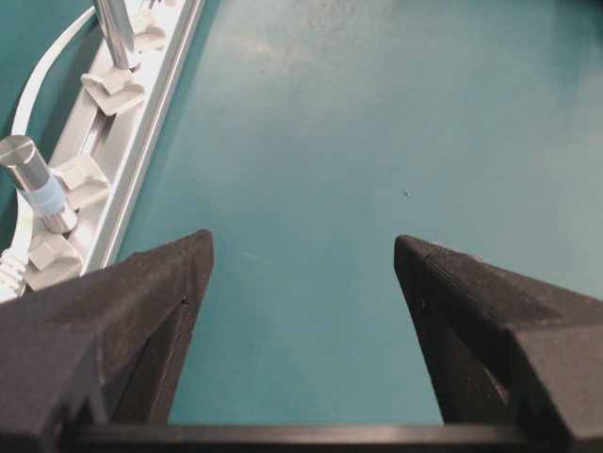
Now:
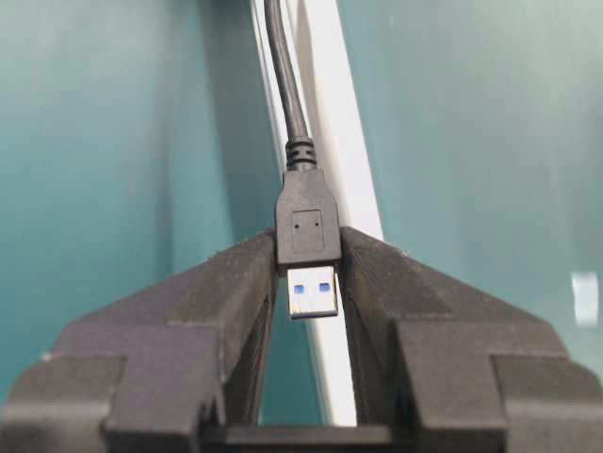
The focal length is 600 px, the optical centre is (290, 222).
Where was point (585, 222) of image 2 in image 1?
out of view
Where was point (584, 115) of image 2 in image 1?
out of view
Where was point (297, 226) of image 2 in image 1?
out of view
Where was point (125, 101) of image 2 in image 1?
[544, 91]
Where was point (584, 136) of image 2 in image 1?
out of view
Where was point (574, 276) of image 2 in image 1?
out of view
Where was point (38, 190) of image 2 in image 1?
[470, 128]
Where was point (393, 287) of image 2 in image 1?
on the gripper
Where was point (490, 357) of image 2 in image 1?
on the gripper
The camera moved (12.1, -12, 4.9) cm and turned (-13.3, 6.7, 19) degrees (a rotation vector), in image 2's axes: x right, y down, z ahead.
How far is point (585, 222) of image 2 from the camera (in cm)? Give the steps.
In image 1: out of view, so can't triangulate
Depth by eye: about 24.3 cm
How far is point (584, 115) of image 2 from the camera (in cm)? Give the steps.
In image 1: out of view, so can't triangulate
Depth by eye: about 25.4 cm
